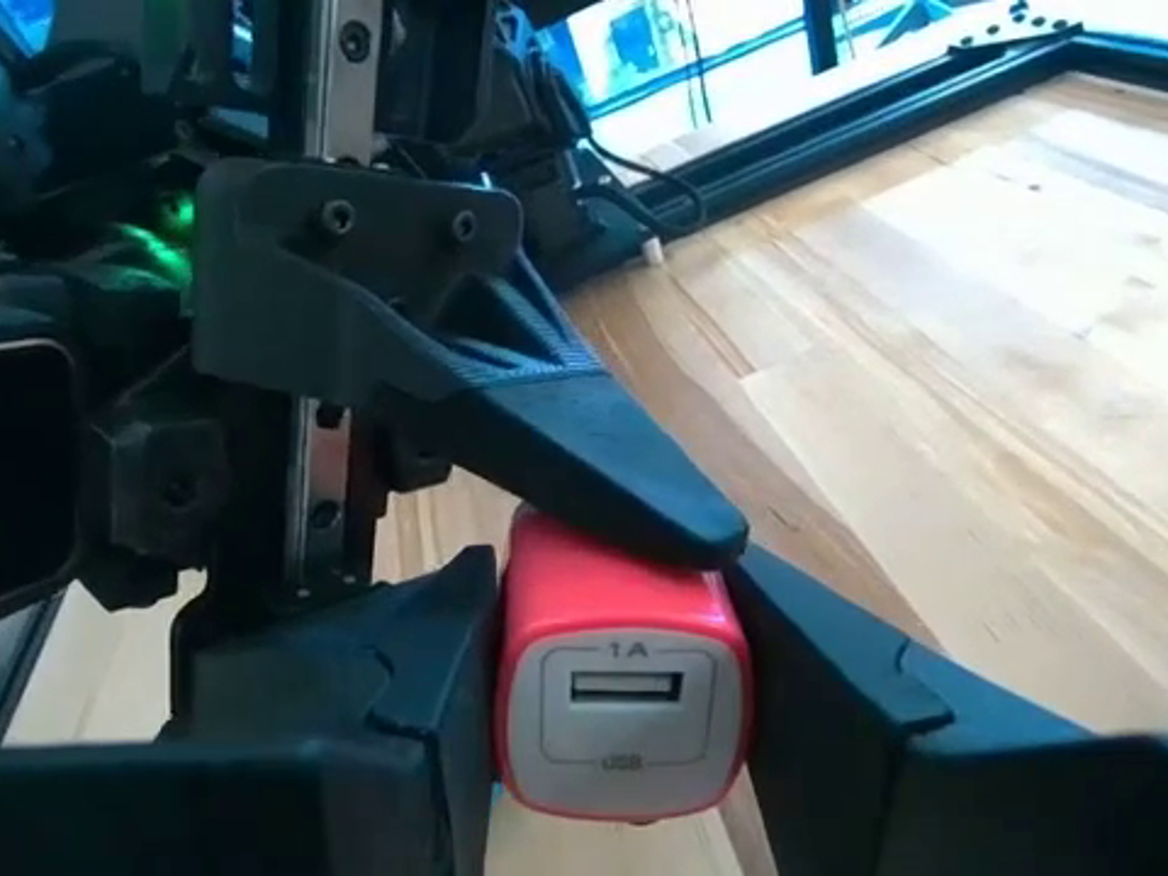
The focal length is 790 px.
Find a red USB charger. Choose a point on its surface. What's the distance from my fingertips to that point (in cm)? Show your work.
Where the fingertips would meet: at (622, 573), depth ≈ 10.9 cm
Red USB charger: at (621, 646), depth ≈ 8.1 cm
Forward = object depth - fingertip depth = 8.1 - 10.9 = -2.8 cm
Right of the fingertips ≈ -0.3 cm
Down from the fingertips ≈ 0.3 cm
Distance = √(forward² + right² + down²) = √((-2.8)² + (-0.3)² + 0.3²) = 2.8 cm
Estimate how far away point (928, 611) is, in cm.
26.7
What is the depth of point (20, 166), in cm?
16.0
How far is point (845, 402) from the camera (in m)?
0.359
